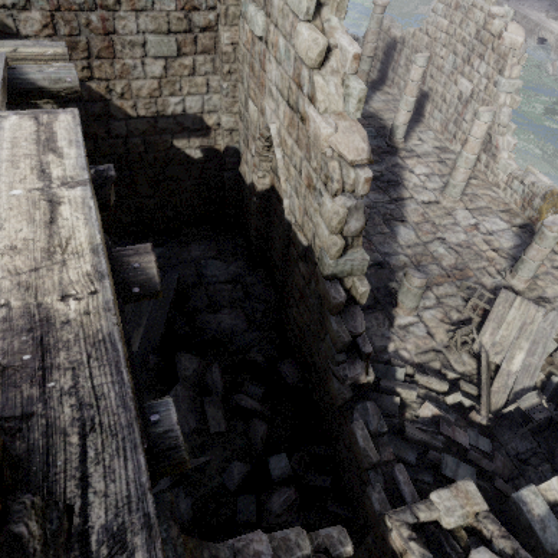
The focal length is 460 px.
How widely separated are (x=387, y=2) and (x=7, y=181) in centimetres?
1719

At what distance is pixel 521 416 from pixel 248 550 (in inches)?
323

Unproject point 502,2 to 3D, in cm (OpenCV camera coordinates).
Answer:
(2204, -2715, 4344)

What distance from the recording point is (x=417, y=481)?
763cm

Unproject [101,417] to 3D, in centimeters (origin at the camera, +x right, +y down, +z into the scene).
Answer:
(-83, 65, 223)

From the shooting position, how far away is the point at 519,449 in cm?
900

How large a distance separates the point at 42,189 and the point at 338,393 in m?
5.33

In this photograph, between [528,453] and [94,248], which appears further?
[528,453]

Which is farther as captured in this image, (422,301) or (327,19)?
(422,301)

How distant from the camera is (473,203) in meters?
15.1

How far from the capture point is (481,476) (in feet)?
26.8

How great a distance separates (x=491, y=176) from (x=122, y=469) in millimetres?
17044

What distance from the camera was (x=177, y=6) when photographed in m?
8.87

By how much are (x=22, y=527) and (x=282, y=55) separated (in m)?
7.26

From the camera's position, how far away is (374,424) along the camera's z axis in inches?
284

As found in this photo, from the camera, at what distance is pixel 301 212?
7746 millimetres

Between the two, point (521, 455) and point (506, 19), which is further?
point (506, 19)

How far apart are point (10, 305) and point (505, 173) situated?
16.3m

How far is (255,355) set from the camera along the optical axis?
29.6 ft

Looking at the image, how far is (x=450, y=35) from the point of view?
1689 cm

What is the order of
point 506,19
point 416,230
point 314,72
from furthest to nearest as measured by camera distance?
point 506,19, point 416,230, point 314,72

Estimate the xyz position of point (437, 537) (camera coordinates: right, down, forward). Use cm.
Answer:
(197, 318, 557)

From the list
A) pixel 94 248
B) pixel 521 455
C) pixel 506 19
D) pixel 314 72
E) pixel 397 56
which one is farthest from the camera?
pixel 397 56
